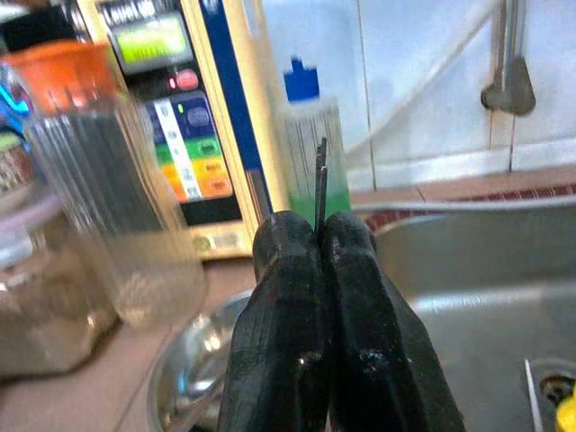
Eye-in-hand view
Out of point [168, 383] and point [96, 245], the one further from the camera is point [96, 245].
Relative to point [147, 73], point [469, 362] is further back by 11.7 cm.
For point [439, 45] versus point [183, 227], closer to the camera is point [183, 227].
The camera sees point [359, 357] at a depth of 5.8 cm.
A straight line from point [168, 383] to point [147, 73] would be 25.1 cm long.
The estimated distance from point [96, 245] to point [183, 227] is 8.5 cm.
